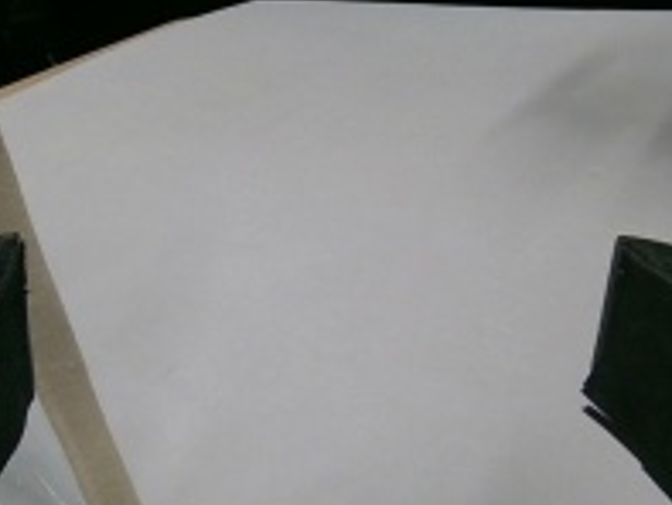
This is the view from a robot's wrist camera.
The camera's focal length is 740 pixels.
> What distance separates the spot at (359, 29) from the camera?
59.2 centimetres
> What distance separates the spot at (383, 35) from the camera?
57.4 centimetres
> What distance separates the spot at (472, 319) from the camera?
25.1 centimetres
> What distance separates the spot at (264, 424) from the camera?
21.1 centimetres
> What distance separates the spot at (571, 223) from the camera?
30.4 centimetres
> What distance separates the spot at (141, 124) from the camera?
43.2 centimetres
